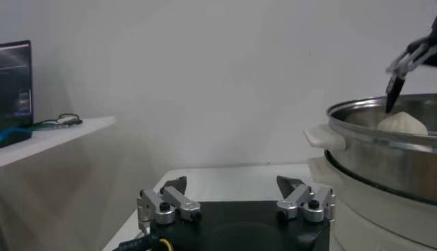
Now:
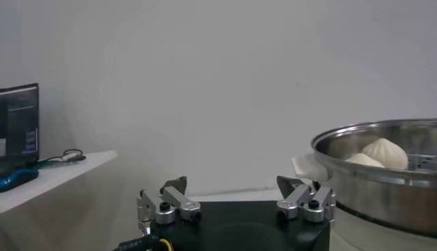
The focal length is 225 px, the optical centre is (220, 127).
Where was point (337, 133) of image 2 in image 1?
[355, 105]
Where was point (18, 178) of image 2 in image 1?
[8, 136]
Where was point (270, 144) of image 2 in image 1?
[276, 118]
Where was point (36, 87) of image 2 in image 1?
[28, 45]
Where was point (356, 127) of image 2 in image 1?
[375, 100]
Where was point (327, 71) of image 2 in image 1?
[344, 41]
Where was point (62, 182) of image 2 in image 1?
[57, 144]
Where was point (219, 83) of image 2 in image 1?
[226, 50]
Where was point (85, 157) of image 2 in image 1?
[81, 122]
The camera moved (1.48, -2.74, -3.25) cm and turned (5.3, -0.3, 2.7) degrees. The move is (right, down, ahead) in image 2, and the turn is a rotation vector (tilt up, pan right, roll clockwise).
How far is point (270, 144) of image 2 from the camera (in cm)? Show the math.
Match in image 1: (276, 118)
Lens distortion: small
Corrected for the turn = (276, 118) rotated by (-5.3, 0.3, -2.7) degrees = (277, 136)
Disparity in y = 136 − 144 = -8 px, too small to triangulate
Estimated depth ≈ 71.5 cm
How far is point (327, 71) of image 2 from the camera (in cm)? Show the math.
Match in image 1: (344, 41)
Lens distortion: small
Corrected for the turn = (344, 41) rotated by (-5.3, 0.3, -2.7) degrees = (338, 58)
Disparity in y = 58 − 71 = -13 px
Pixels from centre = 58 − 127 = -69 px
Depth = (focal length × move down − pixels from centre × move ahead) ÷ disparity = (225 × (-2.74) − (-69) × (-3.25)) ÷ (-13) = (-616.5 − 224.25) ÷ (-13) = -840.75 ÷ (-13) = 64.7 cm
